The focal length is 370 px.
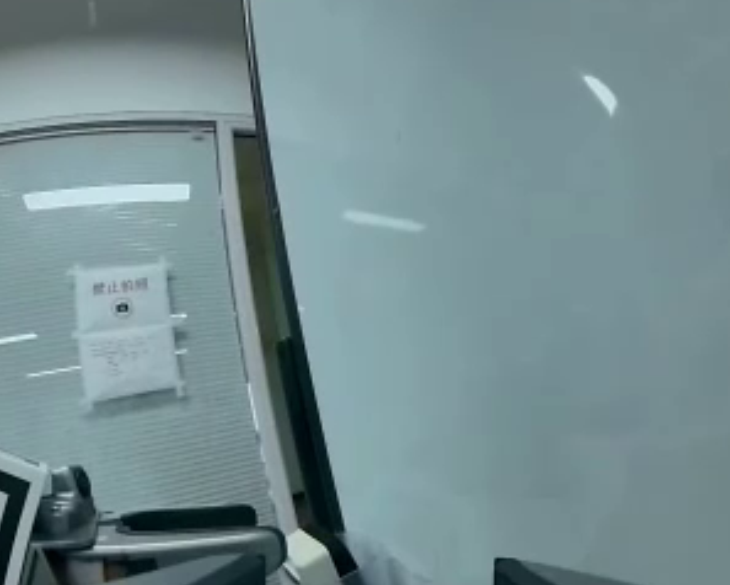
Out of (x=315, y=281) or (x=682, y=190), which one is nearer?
(x=682, y=190)

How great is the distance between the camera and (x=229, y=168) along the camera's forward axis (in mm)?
1513

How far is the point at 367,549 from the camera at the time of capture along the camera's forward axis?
23.1 centimetres

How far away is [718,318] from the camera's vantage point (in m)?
0.08

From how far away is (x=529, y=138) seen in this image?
0.452 feet

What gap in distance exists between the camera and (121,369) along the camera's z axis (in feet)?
3.51

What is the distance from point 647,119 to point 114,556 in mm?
266

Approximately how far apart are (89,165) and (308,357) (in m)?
1.51

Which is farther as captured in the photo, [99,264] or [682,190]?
[99,264]

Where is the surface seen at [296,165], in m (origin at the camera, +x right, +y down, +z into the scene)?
(-0.056, -0.106, 0.311)

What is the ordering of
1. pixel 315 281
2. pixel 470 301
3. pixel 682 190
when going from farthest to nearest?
pixel 315 281 → pixel 470 301 → pixel 682 190

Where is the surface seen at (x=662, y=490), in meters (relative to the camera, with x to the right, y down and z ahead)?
(0.098, 0.058, 0.089)

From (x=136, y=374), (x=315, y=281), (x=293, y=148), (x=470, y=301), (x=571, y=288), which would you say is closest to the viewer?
(x=571, y=288)

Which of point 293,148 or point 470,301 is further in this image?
point 293,148

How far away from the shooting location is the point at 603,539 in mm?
101

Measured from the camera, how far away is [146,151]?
4.575 ft

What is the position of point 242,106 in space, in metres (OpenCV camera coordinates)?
(-0.547, -0.859, 1.654)

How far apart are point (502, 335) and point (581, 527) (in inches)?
3.28

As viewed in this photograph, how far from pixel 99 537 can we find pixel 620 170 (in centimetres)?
26.3

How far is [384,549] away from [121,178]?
5.174 feet

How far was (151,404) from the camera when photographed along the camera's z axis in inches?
42.52

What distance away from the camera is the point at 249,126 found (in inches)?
63.59

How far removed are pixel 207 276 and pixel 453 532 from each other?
4.363ft
